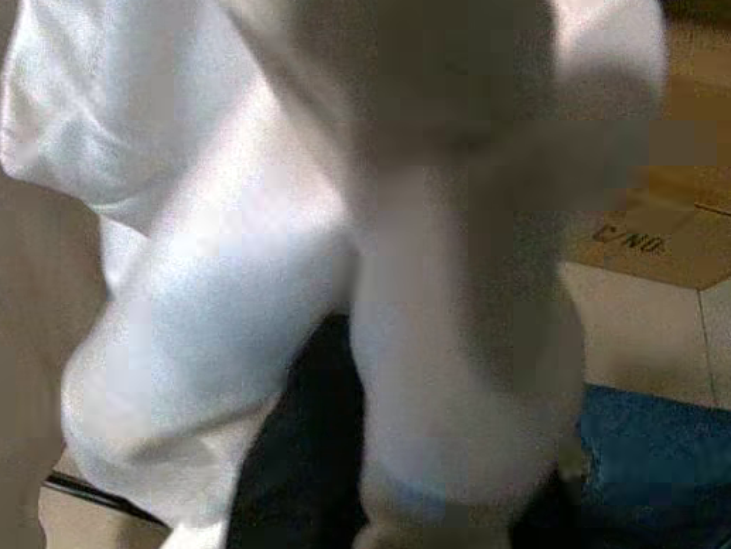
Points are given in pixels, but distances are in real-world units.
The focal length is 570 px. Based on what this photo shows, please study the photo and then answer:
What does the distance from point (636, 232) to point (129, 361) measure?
84.0 cm

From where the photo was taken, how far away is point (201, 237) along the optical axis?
7.9 centimetres

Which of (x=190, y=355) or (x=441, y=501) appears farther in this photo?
(x=190, y=355)

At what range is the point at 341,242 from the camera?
0.230ft

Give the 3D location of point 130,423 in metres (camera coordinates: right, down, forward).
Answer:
(-0.040, 0.026, 0.096)

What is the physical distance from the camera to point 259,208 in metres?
0.073

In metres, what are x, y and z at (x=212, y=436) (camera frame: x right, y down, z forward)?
(-0.026, 0.027, 0.095)

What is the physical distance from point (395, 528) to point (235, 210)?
0.043 m

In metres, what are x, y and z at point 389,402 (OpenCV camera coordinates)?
(0.002, 0.013, 0.058)

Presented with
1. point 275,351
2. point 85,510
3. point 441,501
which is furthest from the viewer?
point 85,510

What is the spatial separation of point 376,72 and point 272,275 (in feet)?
0.097

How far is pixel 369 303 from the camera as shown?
0.208ft

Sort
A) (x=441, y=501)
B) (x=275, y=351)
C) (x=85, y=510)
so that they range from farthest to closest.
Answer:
(x=85, y=510), (x=275, y=351), (x=441, y=501)

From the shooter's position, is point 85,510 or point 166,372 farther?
point 85,510

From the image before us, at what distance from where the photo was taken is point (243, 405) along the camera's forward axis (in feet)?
0.289

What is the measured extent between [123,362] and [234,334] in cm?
2.5

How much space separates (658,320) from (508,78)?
92.6 centimetres

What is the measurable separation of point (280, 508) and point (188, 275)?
3.5cm

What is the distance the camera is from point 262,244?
74mm

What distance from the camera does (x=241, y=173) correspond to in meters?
0.074

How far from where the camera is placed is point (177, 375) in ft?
0.286

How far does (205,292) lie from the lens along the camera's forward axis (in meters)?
0.080

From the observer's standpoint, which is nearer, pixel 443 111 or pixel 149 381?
pixel 443 111
